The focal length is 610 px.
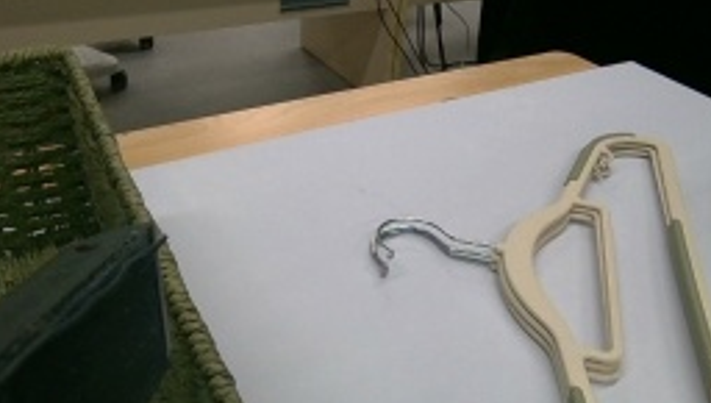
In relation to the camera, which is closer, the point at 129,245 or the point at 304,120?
the point at 129,245

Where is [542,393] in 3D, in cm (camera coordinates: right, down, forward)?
(9.7, 9.9, 30.5)

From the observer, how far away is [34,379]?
61 millimetres

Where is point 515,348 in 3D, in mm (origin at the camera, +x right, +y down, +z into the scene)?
(89, 82, 330)

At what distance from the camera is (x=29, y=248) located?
36.5cm

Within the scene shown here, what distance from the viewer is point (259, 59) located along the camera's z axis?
7.159 feet

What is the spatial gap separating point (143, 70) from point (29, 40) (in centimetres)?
69.7

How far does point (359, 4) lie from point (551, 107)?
1.22m

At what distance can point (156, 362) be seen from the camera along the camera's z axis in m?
0.09

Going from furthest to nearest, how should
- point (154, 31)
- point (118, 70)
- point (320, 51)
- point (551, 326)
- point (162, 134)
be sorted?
point (320, 51), point (118, 70), point (154, 31), point (162, 134), point (551, 326)

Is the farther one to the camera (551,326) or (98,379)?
(551,326)

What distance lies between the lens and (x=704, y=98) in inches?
25.21

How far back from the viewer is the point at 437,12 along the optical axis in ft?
6.84

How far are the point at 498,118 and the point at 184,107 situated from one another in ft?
4.76

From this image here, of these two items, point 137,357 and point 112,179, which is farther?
point 112,179

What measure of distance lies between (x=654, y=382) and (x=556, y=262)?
0.10 metres

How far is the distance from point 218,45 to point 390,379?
2.13m

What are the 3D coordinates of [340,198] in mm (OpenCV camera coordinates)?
(-11, -2, 441)

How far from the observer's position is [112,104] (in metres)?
1.83

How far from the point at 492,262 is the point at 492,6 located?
1.35 metres

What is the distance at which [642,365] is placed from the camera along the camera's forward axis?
0.32 metres

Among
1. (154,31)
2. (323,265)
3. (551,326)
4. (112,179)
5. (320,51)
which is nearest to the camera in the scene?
(112,179)

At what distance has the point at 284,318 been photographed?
339mm
